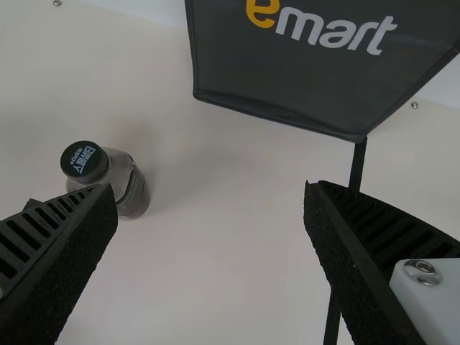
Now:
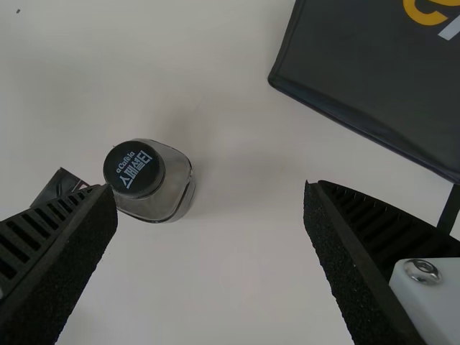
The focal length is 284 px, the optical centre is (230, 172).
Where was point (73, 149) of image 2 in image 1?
[39, 180]
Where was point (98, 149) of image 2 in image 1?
[61, 176]
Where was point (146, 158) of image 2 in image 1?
[91, 150]
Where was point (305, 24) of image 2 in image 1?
[200, 45]
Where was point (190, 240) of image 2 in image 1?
[152, 233]
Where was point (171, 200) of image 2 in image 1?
[119, 185]
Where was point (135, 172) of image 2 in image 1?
[84, 161]
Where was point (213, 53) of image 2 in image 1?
[146, 83]
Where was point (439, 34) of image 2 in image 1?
[277, 32]
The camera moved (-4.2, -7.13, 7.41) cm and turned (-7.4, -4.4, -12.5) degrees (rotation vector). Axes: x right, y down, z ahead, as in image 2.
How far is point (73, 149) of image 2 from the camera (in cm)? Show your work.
Match in image 1: (39, 180)
Lens distortion: small
Corrected for the turn = (39, 180) rotated by (7.4, 4.4, 12.5) degrees = (73, 106)
Shift in y = 106 - 149 = -43 px
Pixels from centre = 106 - 172 = -66 px
Depth = (focal length · move down - pixels from centre · move ahead) / shift = (284 · (-7.13) - (-66) · 7.41) / (-43) = (-2024.92 - (-489.06)) / (-43) = -1535.86 / (-43) = 35.7 cm
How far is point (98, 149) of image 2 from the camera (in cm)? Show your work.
Match in image 1: (61, 176)
Lens distortion: small
Corrected for the turn = (61, 176) rotated by (7.4, 4.4, 12.5) degrees = (94, 107)
Shift in y = 107 - 149 = -42 px
Pixels from centre = 107 - 172 = -65 px
Depth = (focal length · move down - pixels from centre · move ahead) / shift = (284 · (-7.13) - (-65) · 7.41) / (-42) = (-2024.92 - (-481.65)) / (-42) = -1543.27 / (-42) = 36.7 cm
